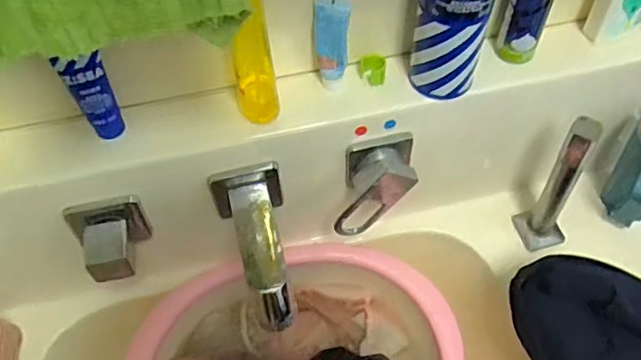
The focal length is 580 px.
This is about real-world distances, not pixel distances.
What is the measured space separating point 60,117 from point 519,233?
0.456m

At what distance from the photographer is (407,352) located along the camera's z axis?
1.986 feet

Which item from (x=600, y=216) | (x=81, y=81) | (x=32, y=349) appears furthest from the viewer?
(x=600, y=216)

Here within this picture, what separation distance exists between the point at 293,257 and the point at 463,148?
0.241 metres

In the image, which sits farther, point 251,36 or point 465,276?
point 465,276

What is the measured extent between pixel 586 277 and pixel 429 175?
23.6 cm

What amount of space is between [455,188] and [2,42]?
0.505m

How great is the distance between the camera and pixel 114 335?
0.585 metres

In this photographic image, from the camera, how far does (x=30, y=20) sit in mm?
258

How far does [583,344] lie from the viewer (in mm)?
462

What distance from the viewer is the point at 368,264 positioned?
58.0cm

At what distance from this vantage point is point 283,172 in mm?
574

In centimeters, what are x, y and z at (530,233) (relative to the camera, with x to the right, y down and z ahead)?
(21.8, 5.5, 59.5)

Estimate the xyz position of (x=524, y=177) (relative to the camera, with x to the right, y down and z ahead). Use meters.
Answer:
(0.224, -0.003, 0.631)

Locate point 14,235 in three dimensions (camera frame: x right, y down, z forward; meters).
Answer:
(-0.295, 0.054, 0.566)

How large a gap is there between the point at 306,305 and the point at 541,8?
366 millimetres

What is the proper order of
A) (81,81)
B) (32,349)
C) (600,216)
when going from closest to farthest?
(81,81)
(32,349)
(600,216)

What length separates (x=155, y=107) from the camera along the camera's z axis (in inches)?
21.24

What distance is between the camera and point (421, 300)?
565mm

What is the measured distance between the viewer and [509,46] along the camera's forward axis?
19.30 inches

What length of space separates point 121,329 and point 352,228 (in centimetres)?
25.8

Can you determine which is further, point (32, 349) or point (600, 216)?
point (600, 216)
